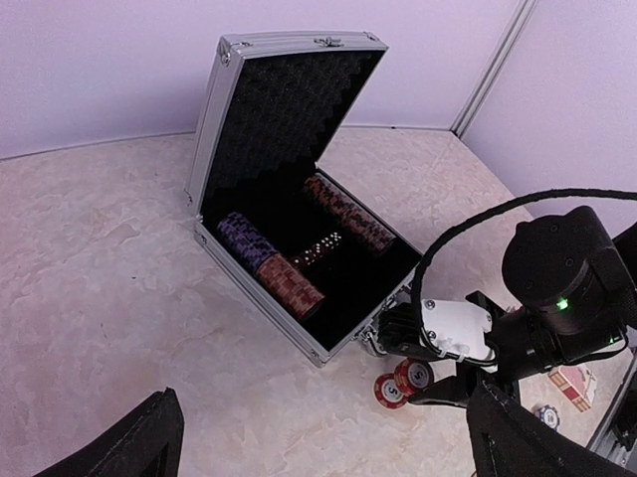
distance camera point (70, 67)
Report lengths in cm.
35
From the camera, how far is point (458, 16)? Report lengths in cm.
59
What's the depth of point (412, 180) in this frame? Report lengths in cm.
62
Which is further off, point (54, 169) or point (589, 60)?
point (589, 60)
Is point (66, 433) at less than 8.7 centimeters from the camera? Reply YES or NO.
NO.
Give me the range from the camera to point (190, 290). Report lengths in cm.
35
